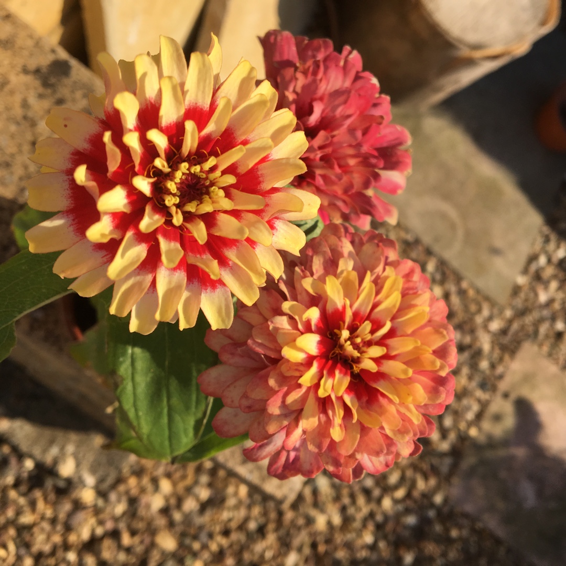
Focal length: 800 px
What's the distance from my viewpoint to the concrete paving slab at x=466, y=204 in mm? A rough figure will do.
~546 mm.
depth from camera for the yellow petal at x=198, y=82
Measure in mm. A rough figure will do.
~191 mm.
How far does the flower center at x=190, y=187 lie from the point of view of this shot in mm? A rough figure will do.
~200 mm.
